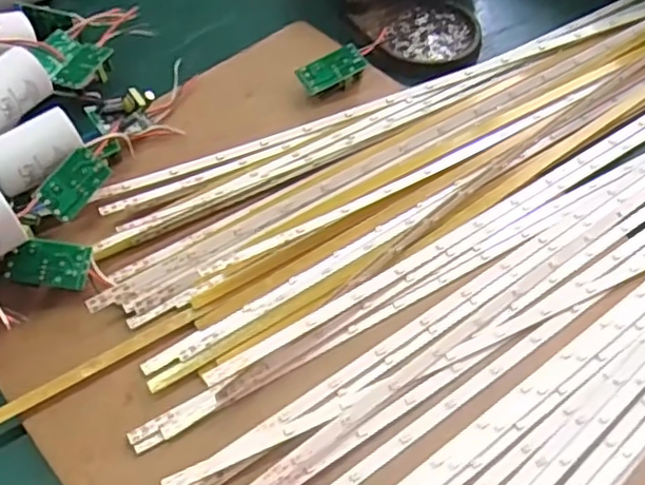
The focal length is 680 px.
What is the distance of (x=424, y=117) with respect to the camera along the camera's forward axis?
0.376 metres

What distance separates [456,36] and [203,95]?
16.0cm

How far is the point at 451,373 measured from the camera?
0.955ft

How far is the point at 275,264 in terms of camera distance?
0.321 metres

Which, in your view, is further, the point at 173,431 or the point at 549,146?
the point at 549,146

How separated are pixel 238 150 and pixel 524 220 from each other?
0.153m

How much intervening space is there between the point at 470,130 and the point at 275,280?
0.139m

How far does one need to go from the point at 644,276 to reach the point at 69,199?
0.902 feet

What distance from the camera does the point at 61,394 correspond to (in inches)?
11.48

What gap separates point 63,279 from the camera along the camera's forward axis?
308 mm

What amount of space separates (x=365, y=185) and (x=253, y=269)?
0.073 m

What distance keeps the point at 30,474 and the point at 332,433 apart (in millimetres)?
124

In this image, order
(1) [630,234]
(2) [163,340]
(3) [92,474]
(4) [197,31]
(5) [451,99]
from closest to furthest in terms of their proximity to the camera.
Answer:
(3) [92,474] < (2) [163,340] < (1) [630,234] < (5) [451,99] < (4) [197,31]

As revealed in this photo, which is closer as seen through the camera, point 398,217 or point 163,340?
point 163,340

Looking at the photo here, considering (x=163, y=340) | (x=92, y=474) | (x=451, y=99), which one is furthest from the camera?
(x=451, y=99)

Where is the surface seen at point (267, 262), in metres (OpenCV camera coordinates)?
(-0.026, 0.009, 0.321)

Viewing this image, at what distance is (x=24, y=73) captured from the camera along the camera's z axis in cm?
35.0

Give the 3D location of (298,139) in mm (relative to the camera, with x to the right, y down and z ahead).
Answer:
(-13, -56, 372)

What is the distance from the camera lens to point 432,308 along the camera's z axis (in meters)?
0.310

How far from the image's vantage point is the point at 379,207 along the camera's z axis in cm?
33.7

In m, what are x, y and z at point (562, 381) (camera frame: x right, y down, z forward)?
(0.102, 0.059, 0.291)

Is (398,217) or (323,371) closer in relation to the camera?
(323,371)

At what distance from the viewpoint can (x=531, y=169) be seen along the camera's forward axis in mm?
355
